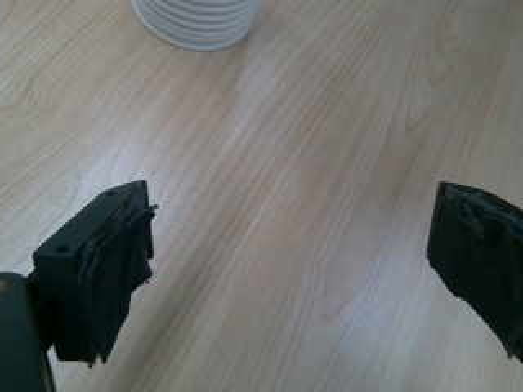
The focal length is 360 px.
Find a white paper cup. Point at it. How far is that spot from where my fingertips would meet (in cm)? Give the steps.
Where the fingertips would meet: at (285, 219), depth ≈ 11.4 cm
White paper cup: at (200, 25), depth ≈ 18.3 cm
Ahead = object depth - fingertip depth = 18.3 - 11.4 = 6.9 cm
Right of the fingertips ≈ -3.8 cm
Down from the fingertips ≈ -9.6 cm
Straight-line distance = √(ahead² + right² + down²) = √(6.9² + (-3.8)² + (-9.6)²) = 12.4 cm
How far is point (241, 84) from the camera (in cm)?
19.9
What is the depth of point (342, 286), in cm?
17.4
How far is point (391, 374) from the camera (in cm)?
16.6
